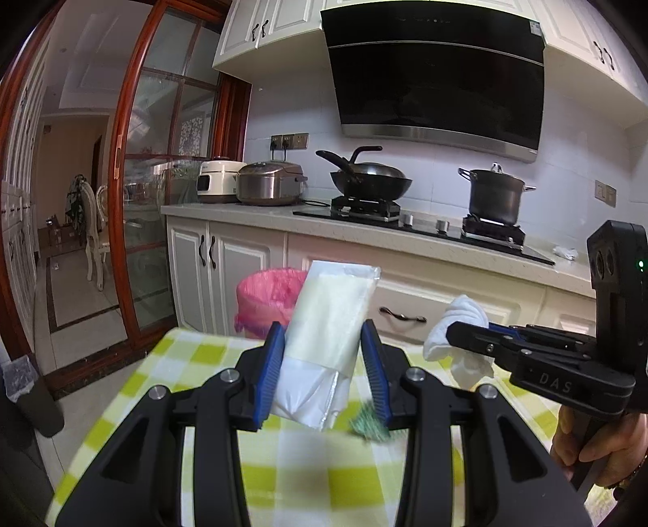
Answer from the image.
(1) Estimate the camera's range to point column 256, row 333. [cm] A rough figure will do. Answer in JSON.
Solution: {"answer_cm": 47}
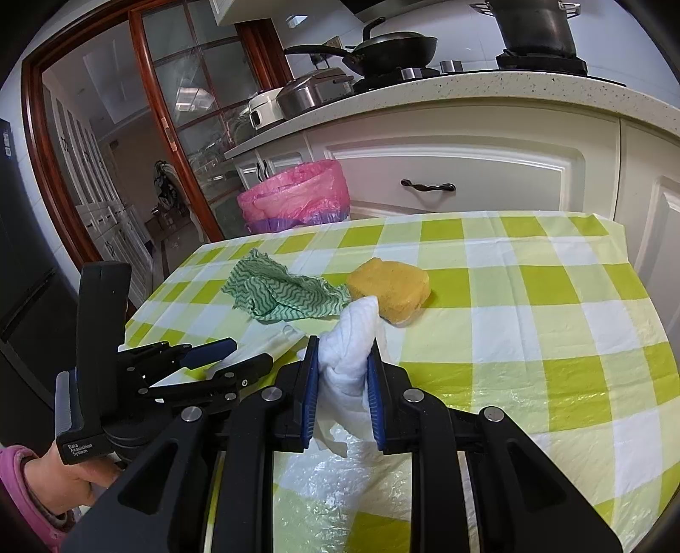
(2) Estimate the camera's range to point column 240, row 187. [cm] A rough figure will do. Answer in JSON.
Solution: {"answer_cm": 145}
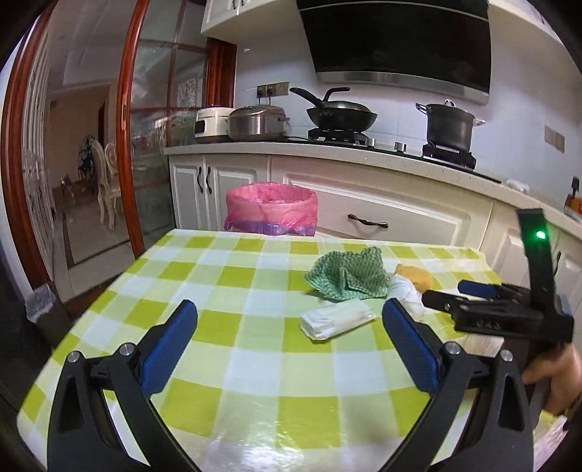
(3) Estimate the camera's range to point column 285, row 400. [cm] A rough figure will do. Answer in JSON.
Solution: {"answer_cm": 17}
